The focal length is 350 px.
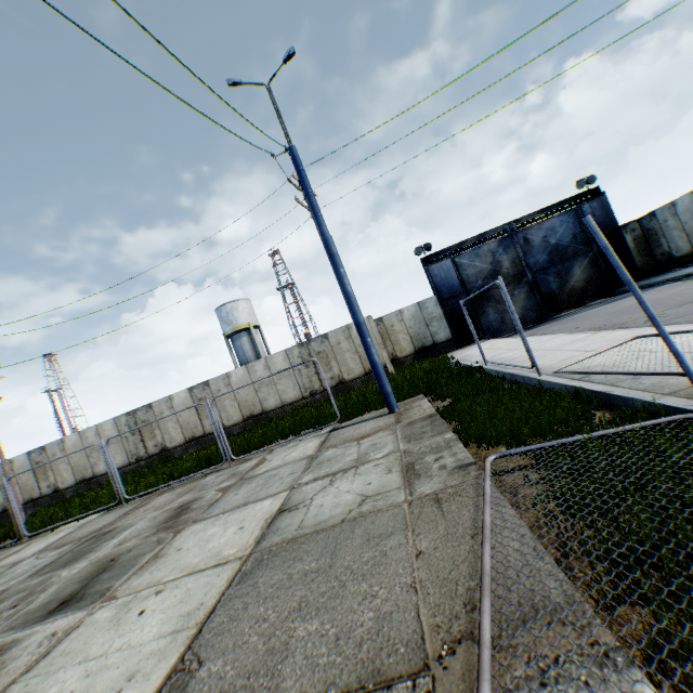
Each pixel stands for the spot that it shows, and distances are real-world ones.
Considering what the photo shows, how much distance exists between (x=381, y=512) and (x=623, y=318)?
37.8 feet

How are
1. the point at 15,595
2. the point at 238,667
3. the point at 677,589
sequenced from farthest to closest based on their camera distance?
the point at 15,595
the point at 238,667
the point at 677,589

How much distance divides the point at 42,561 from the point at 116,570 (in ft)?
14.1

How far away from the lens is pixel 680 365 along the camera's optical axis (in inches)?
134

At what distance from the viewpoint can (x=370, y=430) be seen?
320 inches

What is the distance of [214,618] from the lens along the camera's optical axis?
10.0 ft

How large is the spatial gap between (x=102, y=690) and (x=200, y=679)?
992mm

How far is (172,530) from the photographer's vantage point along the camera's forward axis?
627 cm

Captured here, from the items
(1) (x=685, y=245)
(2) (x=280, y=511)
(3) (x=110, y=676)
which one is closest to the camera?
(3) (x=110, y=676)

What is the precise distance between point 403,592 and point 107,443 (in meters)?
11.8

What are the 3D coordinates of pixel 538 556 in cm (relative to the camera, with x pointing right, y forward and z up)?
(128, 231, -140)

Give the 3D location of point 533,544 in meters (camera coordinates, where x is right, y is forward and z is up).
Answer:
(1.33, 2.47, -1.41)

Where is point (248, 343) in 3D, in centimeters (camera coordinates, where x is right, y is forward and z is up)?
(-1076, 3806, 30)

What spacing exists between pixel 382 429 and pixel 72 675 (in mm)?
5827

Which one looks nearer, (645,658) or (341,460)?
(645,658)

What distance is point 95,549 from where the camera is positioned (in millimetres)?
6988

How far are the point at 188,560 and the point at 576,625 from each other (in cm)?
453

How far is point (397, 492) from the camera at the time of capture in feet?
13.8

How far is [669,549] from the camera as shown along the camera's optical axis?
2025 millimetres

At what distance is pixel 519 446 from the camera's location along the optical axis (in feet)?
15.0

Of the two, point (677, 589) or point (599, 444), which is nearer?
point (677, 589)

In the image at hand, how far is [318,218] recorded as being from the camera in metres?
9.41

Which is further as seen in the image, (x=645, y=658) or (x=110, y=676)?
(x=110, y=676)
